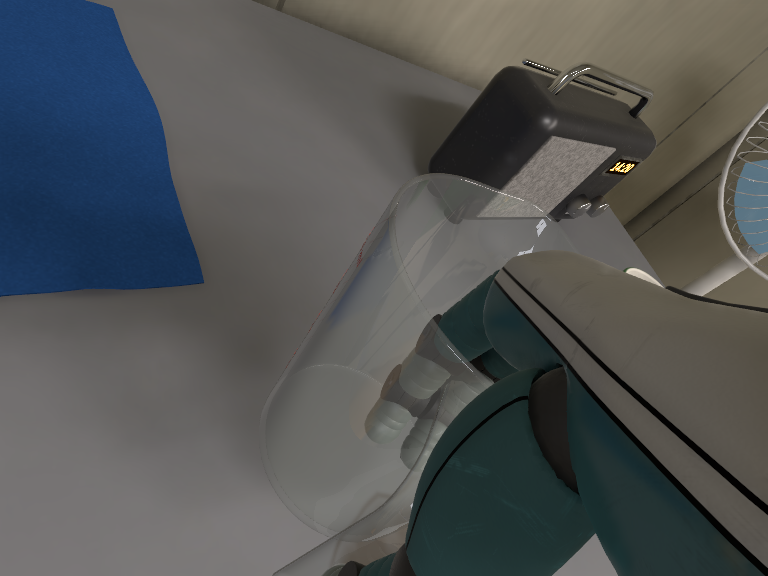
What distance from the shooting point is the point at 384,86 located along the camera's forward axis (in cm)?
67.1

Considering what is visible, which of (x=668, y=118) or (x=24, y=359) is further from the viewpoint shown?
(x=668, y=118)

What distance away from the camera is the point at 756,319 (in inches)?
2.70

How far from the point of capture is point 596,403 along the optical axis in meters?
0.072

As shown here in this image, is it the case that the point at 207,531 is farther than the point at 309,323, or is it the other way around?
the point at 309,323

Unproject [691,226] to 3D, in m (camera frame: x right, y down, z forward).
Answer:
(0.773, -0.155, 1.314)

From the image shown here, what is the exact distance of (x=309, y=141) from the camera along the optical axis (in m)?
0.509

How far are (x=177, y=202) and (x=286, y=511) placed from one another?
0.731 ft

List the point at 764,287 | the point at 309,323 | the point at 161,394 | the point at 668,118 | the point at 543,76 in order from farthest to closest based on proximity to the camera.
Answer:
the point at 764,287 → the point at 668,118 → the point at 543,76 → the point at 309,323 → the point at 161,394

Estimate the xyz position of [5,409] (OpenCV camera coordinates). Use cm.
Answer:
(-17.8, 5.7, 24.6)

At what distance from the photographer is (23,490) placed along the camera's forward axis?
0.759 feet

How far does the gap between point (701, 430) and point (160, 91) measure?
475mm

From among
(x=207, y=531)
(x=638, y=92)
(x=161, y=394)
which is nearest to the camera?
(x=207, y=531)

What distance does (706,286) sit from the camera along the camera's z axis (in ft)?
3.106

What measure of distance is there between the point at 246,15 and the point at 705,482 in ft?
2.153

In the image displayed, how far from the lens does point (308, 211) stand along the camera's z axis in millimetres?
446

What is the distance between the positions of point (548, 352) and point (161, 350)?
26.4cm

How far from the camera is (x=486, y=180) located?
503 mm

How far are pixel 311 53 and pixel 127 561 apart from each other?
556 mm

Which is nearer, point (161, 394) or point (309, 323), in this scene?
point (161, 394)

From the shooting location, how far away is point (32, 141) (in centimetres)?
34.1

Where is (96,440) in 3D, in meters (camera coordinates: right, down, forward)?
(-0.142, 0.075, 0.258)

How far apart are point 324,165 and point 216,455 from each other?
30.0 centimetres
